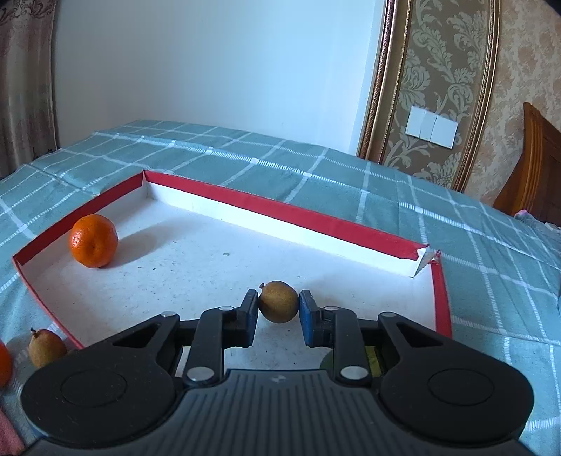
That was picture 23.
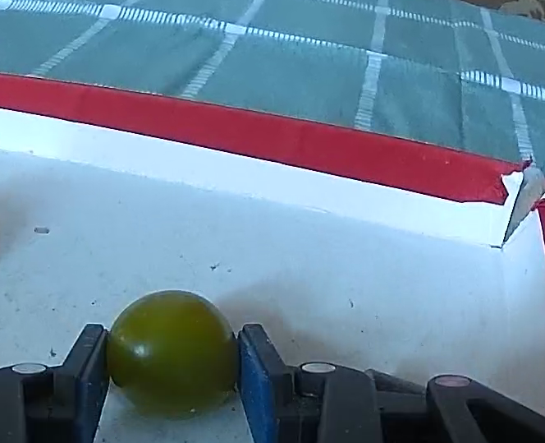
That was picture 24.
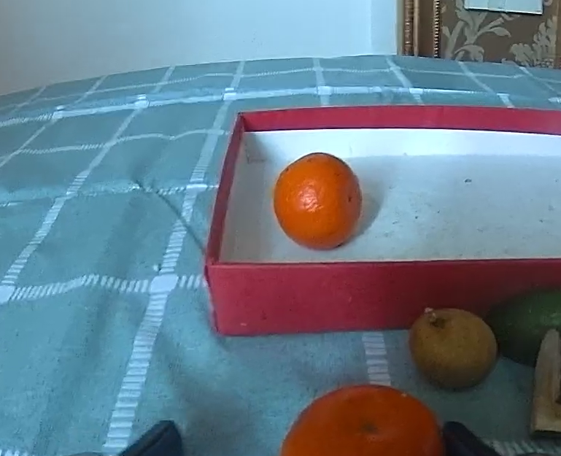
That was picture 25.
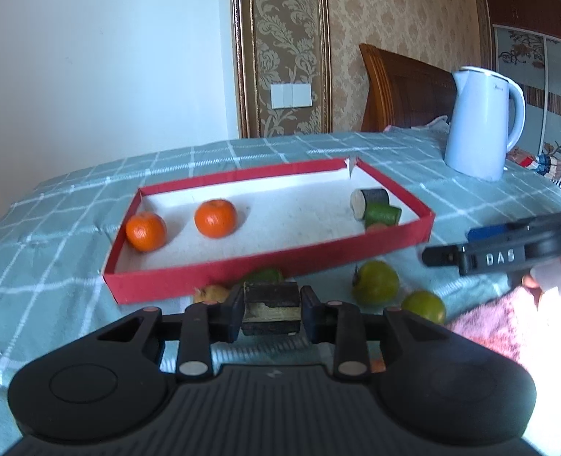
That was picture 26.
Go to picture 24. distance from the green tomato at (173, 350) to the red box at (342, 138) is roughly twelve centimetres
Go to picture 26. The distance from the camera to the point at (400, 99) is one hundred twelve centimetres.
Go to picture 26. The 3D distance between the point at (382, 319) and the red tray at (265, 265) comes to twelve centimetres.
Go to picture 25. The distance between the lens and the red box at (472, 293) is nineteen centimetres.
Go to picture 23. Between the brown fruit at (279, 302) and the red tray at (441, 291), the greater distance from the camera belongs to the red tray.
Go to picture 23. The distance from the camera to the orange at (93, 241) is seventeen centimetres.
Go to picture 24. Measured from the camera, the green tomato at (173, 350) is thirteen centimetres away.
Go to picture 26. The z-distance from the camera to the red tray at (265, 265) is twenty-one centimetres.
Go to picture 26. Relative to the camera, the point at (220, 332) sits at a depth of ten centimetres.
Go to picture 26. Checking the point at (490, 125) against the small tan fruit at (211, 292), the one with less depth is the small tan fruit at (211, 292).
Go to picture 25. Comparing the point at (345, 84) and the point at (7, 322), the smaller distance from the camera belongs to the point at (7, 322).
